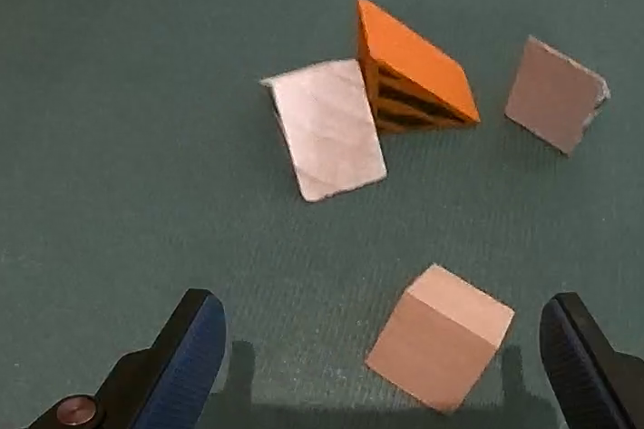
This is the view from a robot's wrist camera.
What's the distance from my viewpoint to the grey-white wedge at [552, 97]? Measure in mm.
about 180 millimeters

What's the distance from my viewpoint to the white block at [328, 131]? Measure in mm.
about 175 millimeters

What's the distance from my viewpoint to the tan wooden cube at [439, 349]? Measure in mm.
about 135 millimeters

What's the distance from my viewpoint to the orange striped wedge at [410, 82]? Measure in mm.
about 174 millimeters

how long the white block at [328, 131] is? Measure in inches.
about 1.6 inches

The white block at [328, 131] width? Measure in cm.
about 2.9 centimeters

